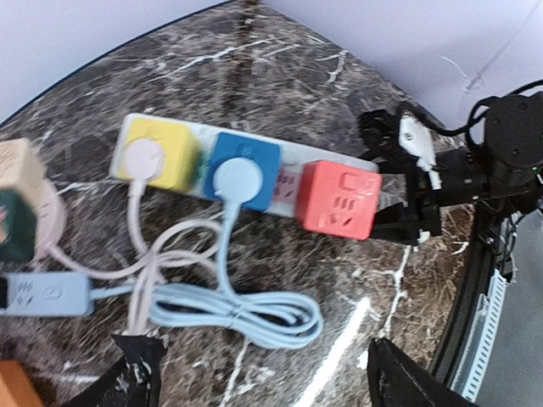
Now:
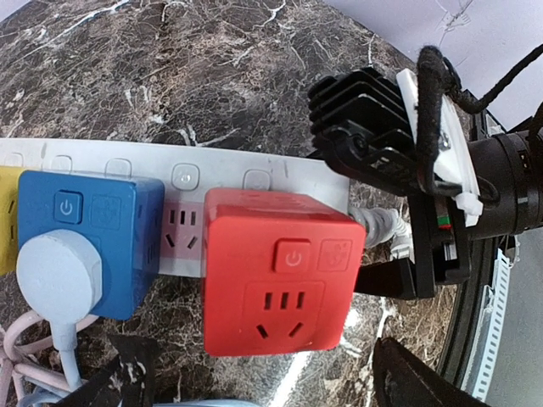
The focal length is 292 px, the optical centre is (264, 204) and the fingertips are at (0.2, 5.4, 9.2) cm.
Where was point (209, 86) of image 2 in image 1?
[289, 128]
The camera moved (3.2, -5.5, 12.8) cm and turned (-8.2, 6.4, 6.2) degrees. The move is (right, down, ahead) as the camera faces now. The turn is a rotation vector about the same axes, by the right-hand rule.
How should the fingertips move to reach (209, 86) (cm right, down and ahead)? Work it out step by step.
Match in image 1: (289, 128)
Lens distortion: too large to triangulate
Estimated depth ≈ 28.0 cm
Right of the camera ≈ -5.7 cm
Down from the camera ≈ -12.1 cm
Offset = (right, down, depth) - fingertips = (-5.7, -12.1, 28.0) - (0.2, 5.4, 9.2) = (-5.9, -17.5, 18.8) cm
Is that point where the fingertips would close? no
